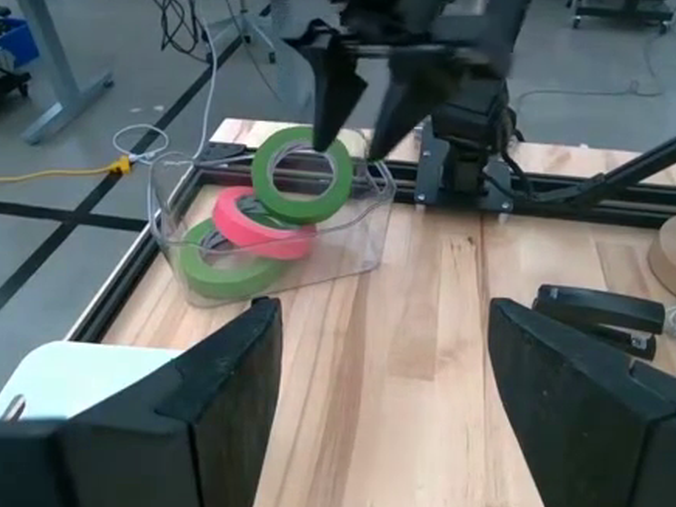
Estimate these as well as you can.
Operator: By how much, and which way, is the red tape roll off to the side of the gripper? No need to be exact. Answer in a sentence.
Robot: The side-to-side move that centers the gripper on the red tape roll is 4 inches left.
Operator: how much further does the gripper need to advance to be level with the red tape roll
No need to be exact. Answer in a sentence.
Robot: Moving straight along its axis, the tool tip reaches the level of the red tape roll after 16 inches.
